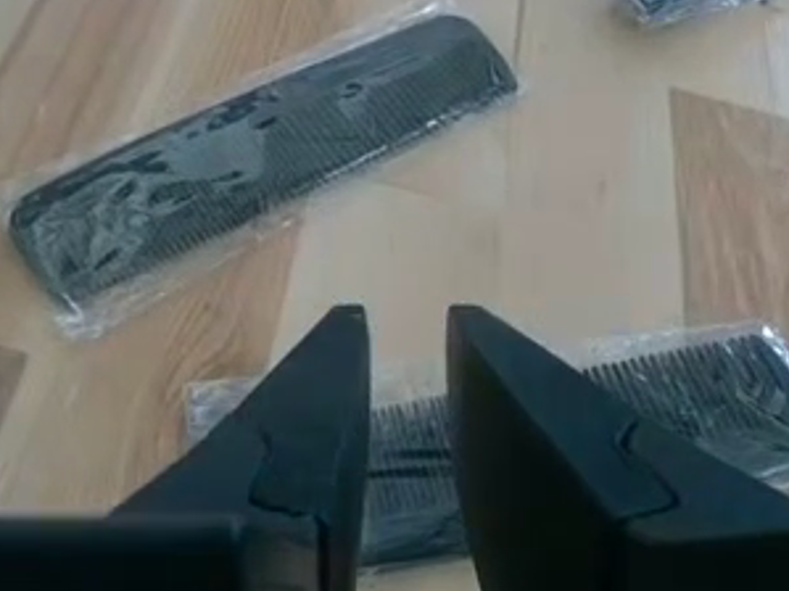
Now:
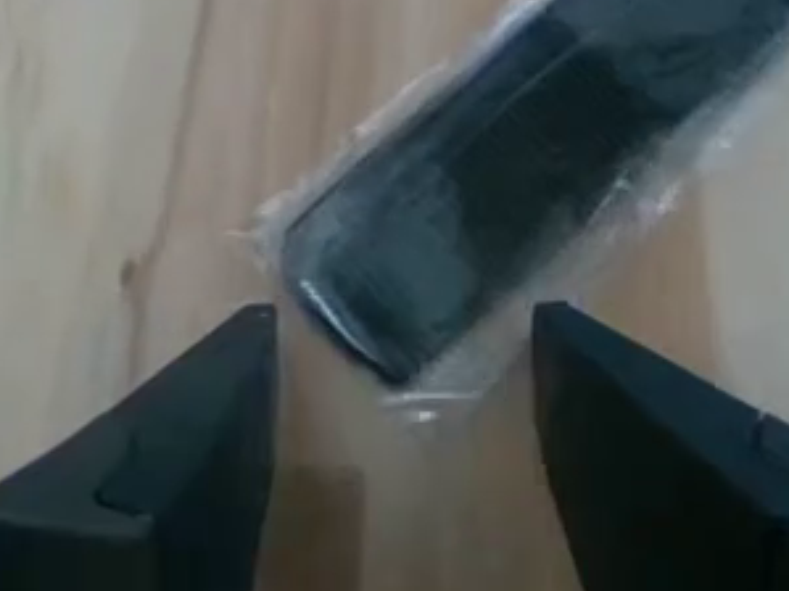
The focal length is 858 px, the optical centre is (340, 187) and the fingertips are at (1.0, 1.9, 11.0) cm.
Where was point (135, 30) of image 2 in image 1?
out of view
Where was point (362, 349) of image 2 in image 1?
[50, 284]
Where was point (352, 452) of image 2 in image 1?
[24, 342]
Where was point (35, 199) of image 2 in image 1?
out of view
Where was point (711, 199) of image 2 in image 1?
[306, 234]
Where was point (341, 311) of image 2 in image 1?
[41, 258]
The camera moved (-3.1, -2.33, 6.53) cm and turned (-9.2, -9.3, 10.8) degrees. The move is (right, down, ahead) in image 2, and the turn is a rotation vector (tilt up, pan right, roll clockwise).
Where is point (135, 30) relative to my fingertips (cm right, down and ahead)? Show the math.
Match in image 1: out of view, so can't triangulate
Depth by eye ~ 13.9 cm
Right of the camera = (x - centre x) * depth / focal length = (135 - 340) * 13.9 / 858 = -3.3 cm
Down from the camera = (y - centre y) * depth / focal length = (30 - 187) * 13.9 / 858 = -2.5 cm
Offset = (right, down, depth) - fingertips = (-3.3, -2.5, 13.9) - (1.0, 1.9, 11.0) = (-4.3, -4.4, 2.9) cm
If I closed now, would that point be between the fingertips? no
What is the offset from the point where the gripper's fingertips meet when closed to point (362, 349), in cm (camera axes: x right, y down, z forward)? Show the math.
Match in image 1: (50, 284)
Lens distortion: small
Without the rotation = (50, 284) rotated by (9.2, 9.3, -10.8) degrees = (209, 183)
Parallax in y = 183 - 349 = -166 px
Pixels from centre = 183 - 187 = -4 px
Depth = (focal length * move down - pixels from centre * move ahead) / parallax = (858 * (-2.33) - (-4) * 6.53) / (-166) = (-1999.14 - (-26.12)) / (-166) = -1973.02 / (-166) = 11.9 cm
Right of the camera = (x - centre x) * depth / focal length = (362 - 340) * 11.9 / 858 = 0.3 cm
Down from the camera = (y - centre y) * depth / focal length = (349 - 187) * 11.9 / 858 = 2.2 cm
Offset = (right, down, depth) - fingertips = (0.3, 2.2, 11.9) - (1.0, 1.9, 11.0) = (-0.7, 0.3, 0.9) cm
If I closed now, would that point be between the fingertips? maybe
